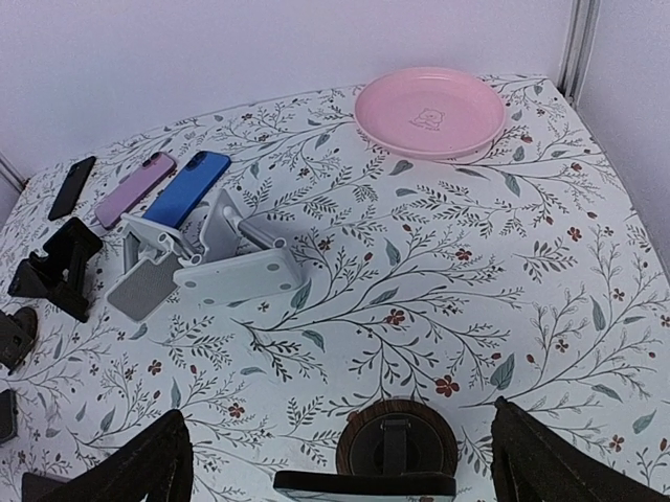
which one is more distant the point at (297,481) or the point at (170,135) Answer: point at (170,135)
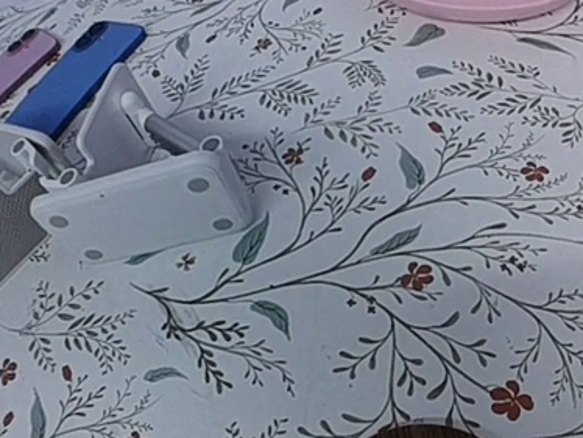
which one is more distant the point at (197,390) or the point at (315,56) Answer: point at (315,56)
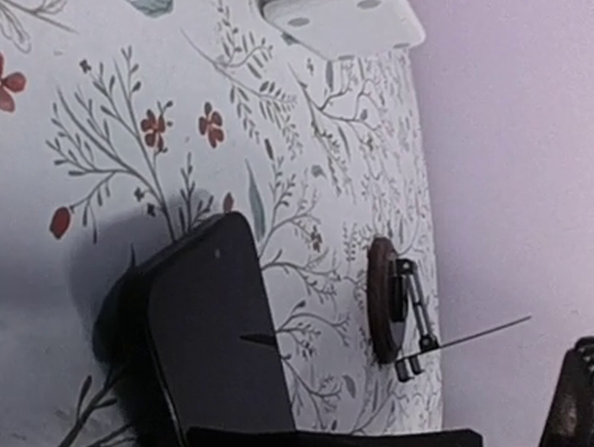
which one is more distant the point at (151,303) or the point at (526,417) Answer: point at (526,417)
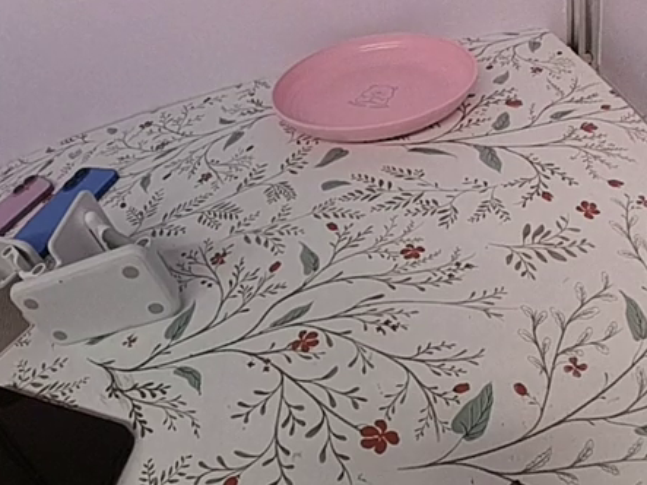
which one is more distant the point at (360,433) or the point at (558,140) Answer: point at (558,140)
